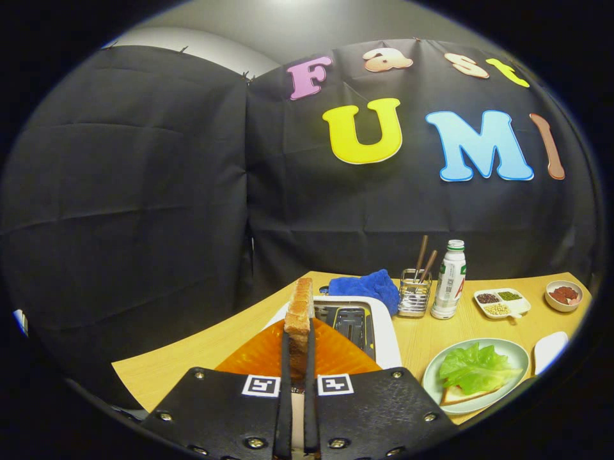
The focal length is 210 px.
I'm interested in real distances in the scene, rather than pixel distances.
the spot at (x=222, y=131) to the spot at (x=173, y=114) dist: 29.3 cm
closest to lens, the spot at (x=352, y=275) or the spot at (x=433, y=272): the spot at (x=433, y=272)
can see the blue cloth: yes
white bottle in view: yes
